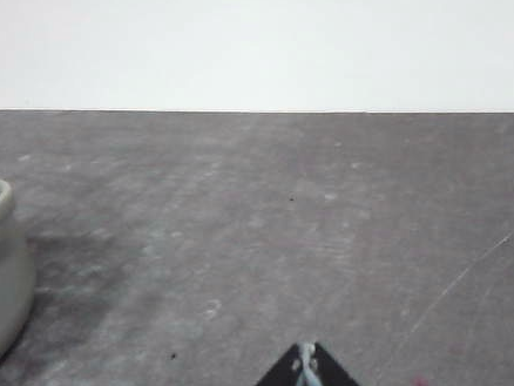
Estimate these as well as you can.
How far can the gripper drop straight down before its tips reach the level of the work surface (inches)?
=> about 5.6 in
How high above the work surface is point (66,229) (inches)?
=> about 0.0 in
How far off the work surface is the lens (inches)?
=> about 9.3 in
